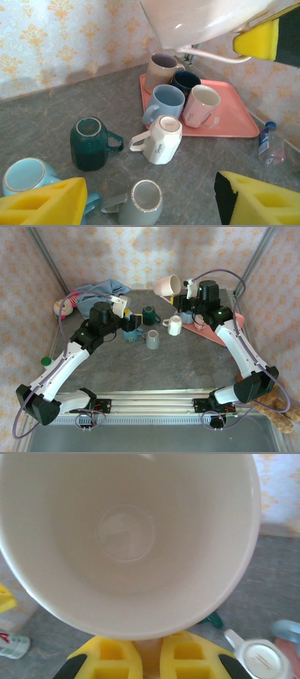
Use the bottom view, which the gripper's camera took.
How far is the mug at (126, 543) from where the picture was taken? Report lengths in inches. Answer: Its depth is about 4.7 in.
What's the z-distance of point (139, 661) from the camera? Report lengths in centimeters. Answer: About 5.9 cm from the camera.
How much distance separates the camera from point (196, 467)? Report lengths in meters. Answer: It's about 0.076 m away.
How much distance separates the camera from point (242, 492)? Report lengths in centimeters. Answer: Approximately 6.3 cm.
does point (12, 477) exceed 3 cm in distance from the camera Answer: yes
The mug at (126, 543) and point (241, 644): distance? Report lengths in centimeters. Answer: I'd say 26.0 cm.
